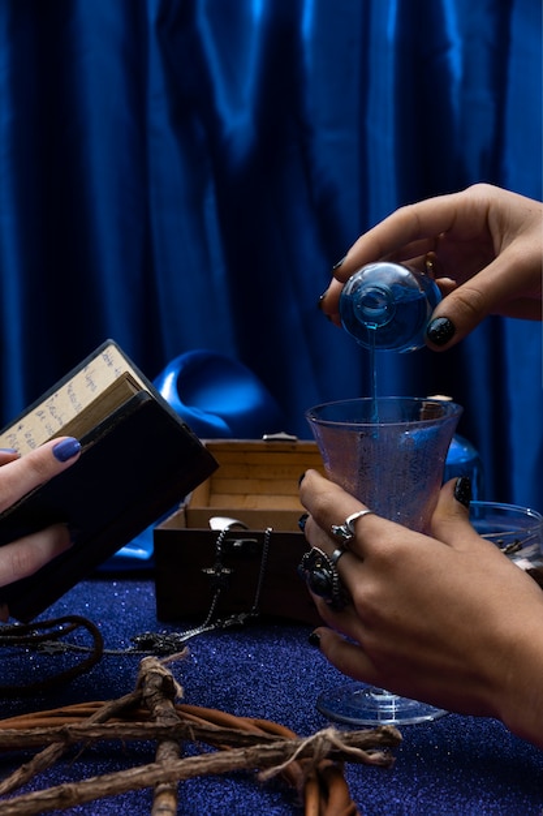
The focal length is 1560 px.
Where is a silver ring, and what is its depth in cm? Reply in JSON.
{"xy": [324, 576], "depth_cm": 76.4}
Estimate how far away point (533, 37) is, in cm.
133.7
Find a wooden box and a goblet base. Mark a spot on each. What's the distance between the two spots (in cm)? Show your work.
Wooden box: pixel (242, 550), depth ~ 97.9 cm
Goblet base: pixel (374, 707), depth ~ 82.4 cm
Gap in the image plane ~ 10.0 cm
Depth gap = 97.9 - 82.4 = 15.5 cm
Total distance = sqrt(gap in the image plane**2 + depth gap**2) = sqrt(10.0**2 + 15.5**2) = 18.4 cm
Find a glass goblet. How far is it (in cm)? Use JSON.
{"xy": [392, 490], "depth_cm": 78.6}
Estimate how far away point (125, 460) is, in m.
0.84
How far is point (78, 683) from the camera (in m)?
0.88
